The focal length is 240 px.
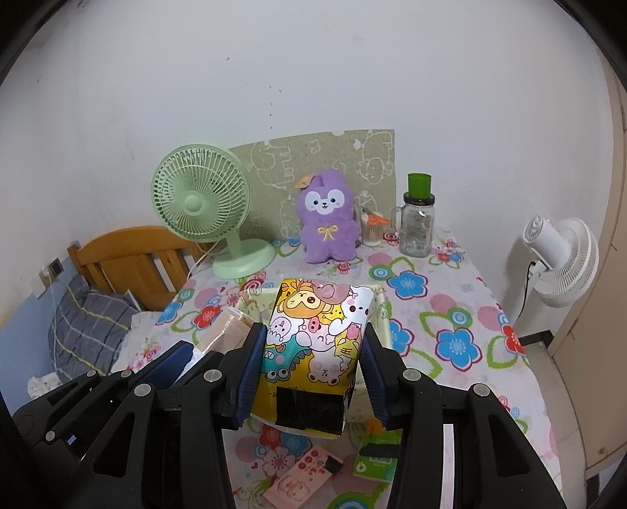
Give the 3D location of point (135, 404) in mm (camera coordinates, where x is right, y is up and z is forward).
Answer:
(-58, -45, 54)

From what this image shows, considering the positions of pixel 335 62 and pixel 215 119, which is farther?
pixel 215 119

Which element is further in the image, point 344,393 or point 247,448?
point 247,448

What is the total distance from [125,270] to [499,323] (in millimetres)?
1223

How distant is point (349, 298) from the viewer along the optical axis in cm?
11.3

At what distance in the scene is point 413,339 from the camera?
13.40 inches

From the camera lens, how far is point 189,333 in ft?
1.366

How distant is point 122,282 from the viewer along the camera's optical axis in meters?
0.852

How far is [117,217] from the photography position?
0.695m

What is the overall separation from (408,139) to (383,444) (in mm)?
620

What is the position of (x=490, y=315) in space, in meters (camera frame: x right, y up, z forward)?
(0.321, -0.085, 0.340)

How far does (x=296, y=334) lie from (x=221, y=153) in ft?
1.302

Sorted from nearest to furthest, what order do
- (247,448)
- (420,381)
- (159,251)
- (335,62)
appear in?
(420,381) → (247,448) → (335,62) → (159,251)

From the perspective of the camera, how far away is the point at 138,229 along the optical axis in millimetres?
687

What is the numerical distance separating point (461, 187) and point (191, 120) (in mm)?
771

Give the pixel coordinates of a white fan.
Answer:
[560, 259]

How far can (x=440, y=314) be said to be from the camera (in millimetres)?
370

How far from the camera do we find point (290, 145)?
55.2cm

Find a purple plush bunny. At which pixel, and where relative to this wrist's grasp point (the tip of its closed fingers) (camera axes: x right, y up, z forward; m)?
(329, 219), offset (0.039, 0.144, 0.397)
